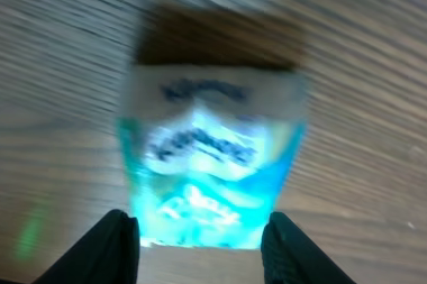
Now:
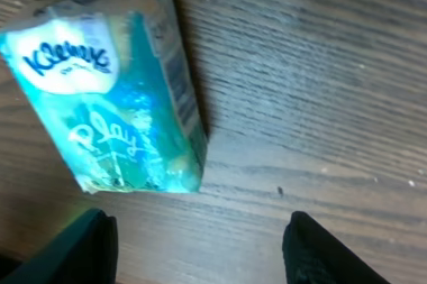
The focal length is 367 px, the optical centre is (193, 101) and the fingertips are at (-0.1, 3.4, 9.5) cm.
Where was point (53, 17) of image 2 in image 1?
[198, 109]
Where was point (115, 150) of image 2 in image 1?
[197, 217]
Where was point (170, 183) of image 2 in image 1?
[243, 243]
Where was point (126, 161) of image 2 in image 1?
[206, 225]
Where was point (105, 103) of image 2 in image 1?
[213, 185]
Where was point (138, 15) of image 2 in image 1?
[300, 123]
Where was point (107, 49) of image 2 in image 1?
[257, 150]
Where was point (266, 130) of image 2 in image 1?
[308, 185]
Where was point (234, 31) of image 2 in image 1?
[319, 112]
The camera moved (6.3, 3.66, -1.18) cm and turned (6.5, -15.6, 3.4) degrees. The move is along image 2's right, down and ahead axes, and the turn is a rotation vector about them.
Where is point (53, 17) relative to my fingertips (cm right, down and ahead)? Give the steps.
Same point in image 1: (198, 109)
Lens distortion: small
With the camera's turn undone = (198, 109) rotated by (-6.5, 15.6, -3.4) degrees = (303, 149)
Shift in x = 303 - 53 = 250 px
Pixels from centre = 303 - 193 = 110 px
Depth = (focal length * move right - pixels from centre * move ahead) / shift = (367 * 6.3 - 110 * (-1.18)) / 250 = (2312.1 - (-129.8)) / 250 = 2441.9 / 250 = 9.8 cm
Right of the camera = (x - centre x) * depth / focal length = (53 - 193) * 9.8 / 367 = -3.7 cm
Down from the camera = (y - centre y) * depth / focal length = (17 - 101) * 9.8 / 367 = -2.2 cm
Offset = (right, down, depth) - fingertips = (-3.7, -2.2, 9.8) - (-0.1, 3.4, 9.5) = (-3.6, -5.6, 0.3) cm
If I closed now, would that point be between the fingertips? no
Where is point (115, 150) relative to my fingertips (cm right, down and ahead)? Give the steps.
Same point in image 1: (197, 217)
Lens distortion: small
With the camera's turn undone = (197, 217) rotated by (-6.5, 15.6, -3.4) degrees = (311, 268)
Shift in x = 311 - 115 = 196 px
Pixels from centre = 311 - 193 = 118 px
Depth = (focal length * move right - pixels from centre * move ahead) / shift = (367 * 6.3 - 118 * (-1.18)) / 196 = (2312.1 - (-139.24)) / 196 = 2451.34 / 196 = 12.5 cm
Right of the camera = (x - centre x) * depth / focal length = (115 - 193) * 12.5 / 367 = -2.7 cm
Down from the camera = (y - centre y) * depth / focal length = (150 - 101) * 12.5 / 367 = 1.7 cm
Offset = (right, down, depth) - fingertips = (-2.7, 1.7, 12.5) - (-0.1, 3.4, 9.5) = (-2.6, -1.7, 3.0) cm
If I closed now, would that point be between the fingertips? no
